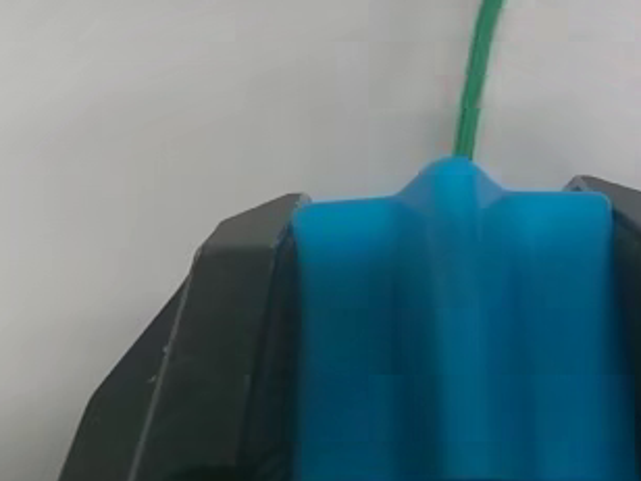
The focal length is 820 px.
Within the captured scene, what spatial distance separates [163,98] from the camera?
0.359 ft

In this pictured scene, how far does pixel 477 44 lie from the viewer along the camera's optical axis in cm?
10.4

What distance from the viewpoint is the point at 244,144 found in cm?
10.7

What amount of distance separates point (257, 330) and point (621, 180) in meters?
0.053

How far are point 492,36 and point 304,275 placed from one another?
0.143 ft

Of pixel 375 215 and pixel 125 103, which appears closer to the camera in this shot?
pixel 375 215

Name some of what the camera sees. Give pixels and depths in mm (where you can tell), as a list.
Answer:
- blue block (460, 340): 73 mm
- lace (481, 48)

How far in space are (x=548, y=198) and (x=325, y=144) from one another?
0.034 metres

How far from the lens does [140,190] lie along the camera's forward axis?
10.7cm

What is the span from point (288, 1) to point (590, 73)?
0.041m

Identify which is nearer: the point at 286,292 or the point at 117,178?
the point at 286,292

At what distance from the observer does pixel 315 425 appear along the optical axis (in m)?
0.079

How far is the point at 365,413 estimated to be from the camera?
0.078m

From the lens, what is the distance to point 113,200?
0.107 metres

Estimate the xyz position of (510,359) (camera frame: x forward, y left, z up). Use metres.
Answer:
(0.075, -0.017, -0.011)

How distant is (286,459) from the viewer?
0.075 m

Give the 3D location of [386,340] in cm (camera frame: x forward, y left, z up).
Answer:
(8.0, -0.6, -0.9)
